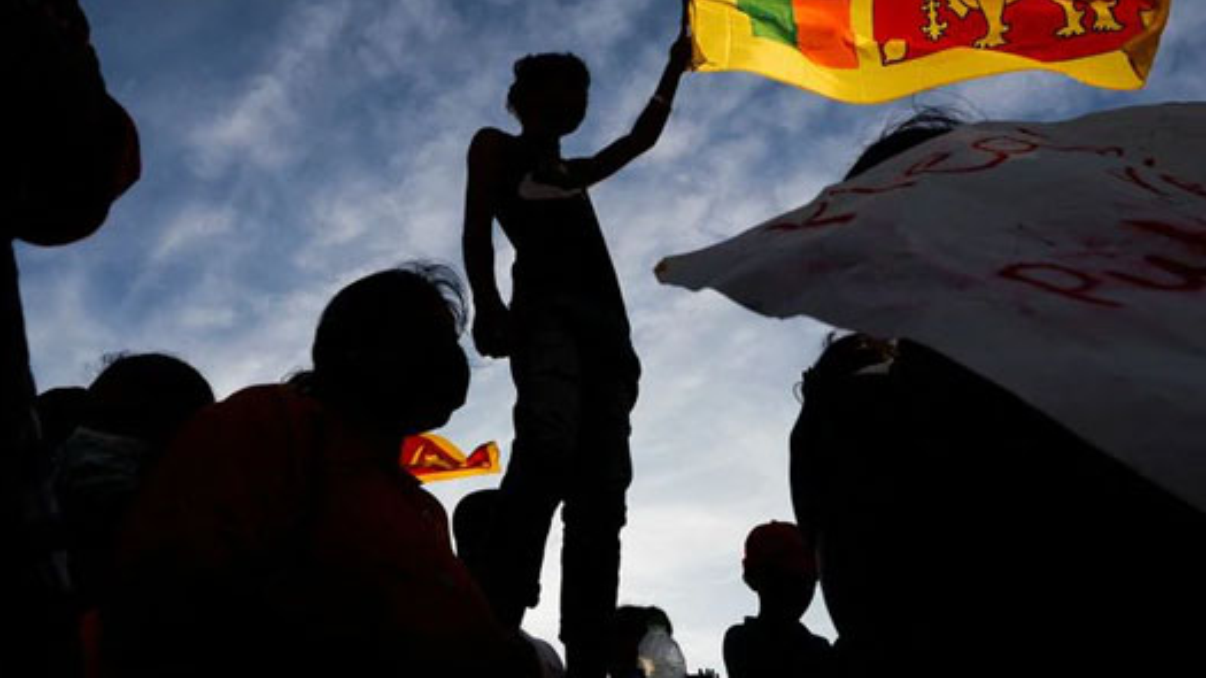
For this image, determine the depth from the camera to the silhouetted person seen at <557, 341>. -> That's 3.24 metres.
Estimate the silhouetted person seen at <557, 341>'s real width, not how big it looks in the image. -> About 0.41 metres, judging by the image.
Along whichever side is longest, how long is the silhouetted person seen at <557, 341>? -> 1.65 metres, roughly.
